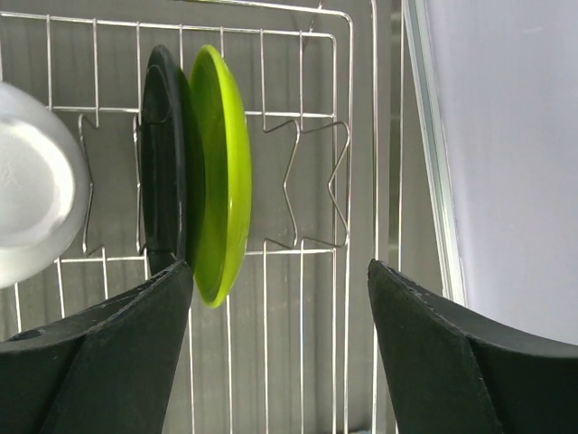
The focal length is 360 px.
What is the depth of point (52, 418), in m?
0.062
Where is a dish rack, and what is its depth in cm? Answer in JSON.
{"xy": [103, 264], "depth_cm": 28.2}
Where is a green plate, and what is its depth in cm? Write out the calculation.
Pixel: (218, 104)
Edge pixels: (219, 53), (224, 298)
Size in the image = √((224 - 219)² + (298 - 53)²) = 245 px
True size ≈ 11.9 cm
Depth = focal length · true size / size in the image = 360 · 11.9 / 245 = 17.5 cm
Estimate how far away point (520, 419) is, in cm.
5.8
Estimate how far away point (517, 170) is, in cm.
29.5
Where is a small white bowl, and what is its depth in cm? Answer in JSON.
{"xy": [45, 183], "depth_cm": 16.1}
